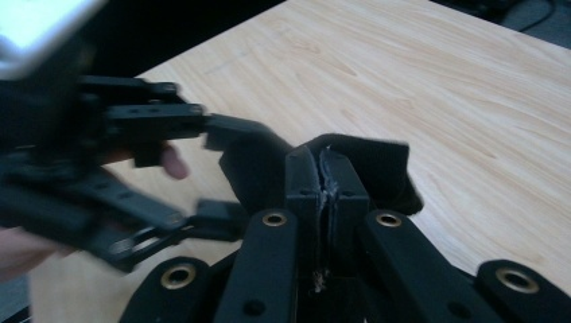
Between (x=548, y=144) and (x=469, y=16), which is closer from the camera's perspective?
(x=548, y=144)

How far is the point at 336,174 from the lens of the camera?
3.39 inches

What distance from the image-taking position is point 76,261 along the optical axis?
272 millimetres

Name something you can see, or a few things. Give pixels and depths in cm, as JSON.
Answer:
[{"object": "black sock", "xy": [376, 167], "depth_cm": 10.3}]

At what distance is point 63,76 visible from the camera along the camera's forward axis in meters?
0.118

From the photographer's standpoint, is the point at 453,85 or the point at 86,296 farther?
the point at 453,85

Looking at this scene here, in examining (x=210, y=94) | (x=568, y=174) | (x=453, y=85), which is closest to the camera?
(x=568, y=174)

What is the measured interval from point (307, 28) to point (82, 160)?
39.4cm

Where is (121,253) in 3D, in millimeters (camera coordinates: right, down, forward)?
(-71, 41, 127)

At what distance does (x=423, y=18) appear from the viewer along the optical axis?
41.3cm

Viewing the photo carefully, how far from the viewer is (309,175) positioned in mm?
87

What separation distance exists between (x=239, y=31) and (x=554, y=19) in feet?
5.194

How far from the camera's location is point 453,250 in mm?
226

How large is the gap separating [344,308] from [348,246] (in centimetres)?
1.8

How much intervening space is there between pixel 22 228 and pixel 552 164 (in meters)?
0.372

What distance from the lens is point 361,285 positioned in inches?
2.79

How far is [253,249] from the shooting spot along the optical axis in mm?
61

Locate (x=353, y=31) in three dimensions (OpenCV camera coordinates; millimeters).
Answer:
(99, -188, 422)
